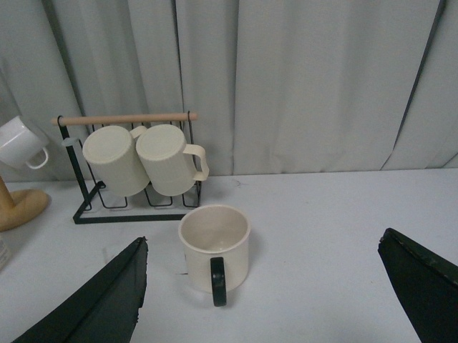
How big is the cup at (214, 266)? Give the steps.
Actual size ≈ 13.4 cm
Endpoints: (214, 205), (214, 305)
Size in the image = 305 - 205 = 100 px
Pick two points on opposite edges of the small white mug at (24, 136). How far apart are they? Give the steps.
Actual size ≈ 7.8 cm
Endpoints: (24, 118), (24, 163)
Size in the image = 163 - 118 = 45 px
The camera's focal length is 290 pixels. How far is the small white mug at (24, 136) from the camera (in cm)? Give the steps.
Depth = focal length · actual size / size in the image = 290 · 7.8 / 45 = 50.3 cm
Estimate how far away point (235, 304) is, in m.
0.369
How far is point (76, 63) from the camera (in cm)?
50.0
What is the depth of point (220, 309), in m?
0.365
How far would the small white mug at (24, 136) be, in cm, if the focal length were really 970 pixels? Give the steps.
Depth = focal length · actual size / size in the image = 970 · 7.8 / 45 = 168.1 cm
